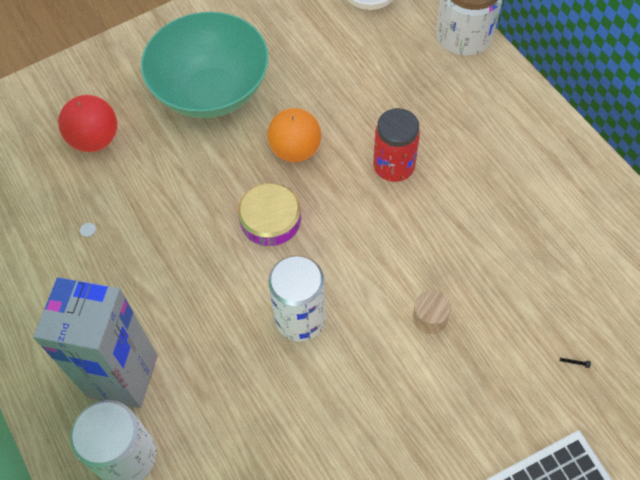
What's the range from the camera to the can seen at (113, 442) in centimetres?
88.6 centimeters

Find the depth of the spot at (305, 465). In centimetres, please.
97.9 centimeters

Along the viewing direction, how far away is the box seen at (97, 341) in centimetres?
84.0 centimeters

For this image, determine the depth of the spot at (282, 328). In centimetres, please.
103.0 centimeters

Between the box seen at (97, 341) and the can seen at (113, 442), how far is it in centimetres?
12.4 centimeters

